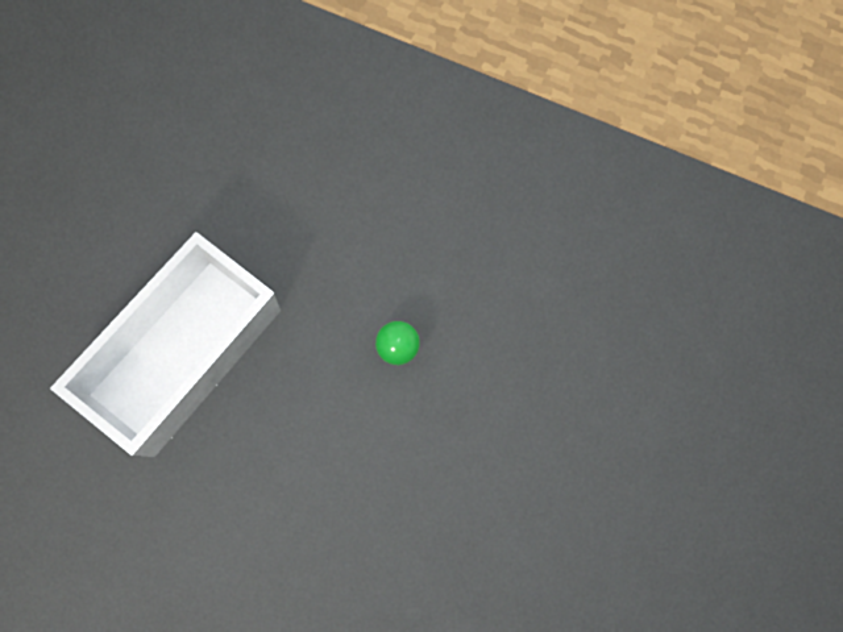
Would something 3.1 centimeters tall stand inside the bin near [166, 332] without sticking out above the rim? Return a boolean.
True

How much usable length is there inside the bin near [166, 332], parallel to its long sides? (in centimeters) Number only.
15.5

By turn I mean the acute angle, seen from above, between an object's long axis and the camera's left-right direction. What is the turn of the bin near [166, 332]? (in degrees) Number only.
52

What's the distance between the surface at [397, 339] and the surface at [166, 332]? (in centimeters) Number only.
20.8

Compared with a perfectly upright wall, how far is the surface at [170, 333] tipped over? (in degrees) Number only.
90

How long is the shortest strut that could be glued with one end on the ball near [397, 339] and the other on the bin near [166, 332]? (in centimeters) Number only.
9.3

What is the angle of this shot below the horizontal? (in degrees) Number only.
76

